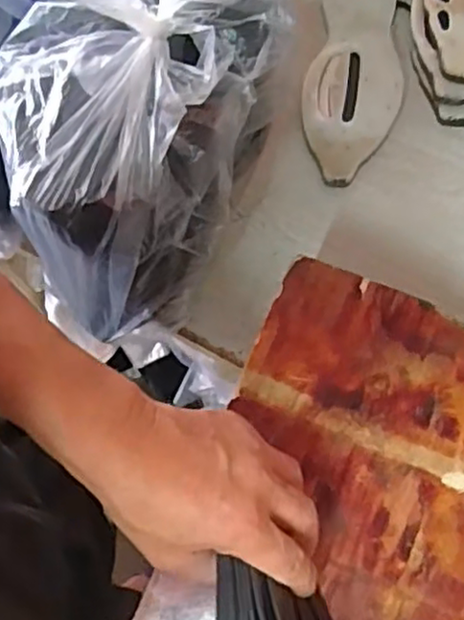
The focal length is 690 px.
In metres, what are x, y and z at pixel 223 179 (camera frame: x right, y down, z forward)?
(-0.006, -0.105, 0.553)

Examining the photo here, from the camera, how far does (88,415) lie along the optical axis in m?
0.37

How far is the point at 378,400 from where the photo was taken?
503 mm

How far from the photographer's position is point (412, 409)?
19.68 inches

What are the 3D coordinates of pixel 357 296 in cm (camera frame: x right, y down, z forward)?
(9.7, -1.1, 53.0)

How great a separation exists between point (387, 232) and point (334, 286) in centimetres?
17.8

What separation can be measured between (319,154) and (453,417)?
1.035 ft

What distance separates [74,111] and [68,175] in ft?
0.14

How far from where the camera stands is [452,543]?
470 mm

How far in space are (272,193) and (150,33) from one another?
0.868 ft

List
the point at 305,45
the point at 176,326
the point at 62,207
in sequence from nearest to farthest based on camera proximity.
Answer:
the point at 62,207
the point at 176,326
the point at 305,45

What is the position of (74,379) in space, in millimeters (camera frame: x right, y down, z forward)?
(-83, 37, 372)

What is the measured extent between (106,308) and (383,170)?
1.052ft

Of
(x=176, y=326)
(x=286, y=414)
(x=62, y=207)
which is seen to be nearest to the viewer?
(x=62, y=207)

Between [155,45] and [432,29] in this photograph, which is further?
[432,29]

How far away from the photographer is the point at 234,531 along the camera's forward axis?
1.213ft

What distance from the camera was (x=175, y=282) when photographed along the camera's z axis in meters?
0.61

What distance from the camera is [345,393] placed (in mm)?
507

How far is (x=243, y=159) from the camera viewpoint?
0.70 m

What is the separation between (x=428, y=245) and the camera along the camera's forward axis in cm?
67.9

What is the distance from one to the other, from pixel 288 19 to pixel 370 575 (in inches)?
15.04

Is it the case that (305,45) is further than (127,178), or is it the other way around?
(305,45)

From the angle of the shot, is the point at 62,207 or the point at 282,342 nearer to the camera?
the point at 62,207
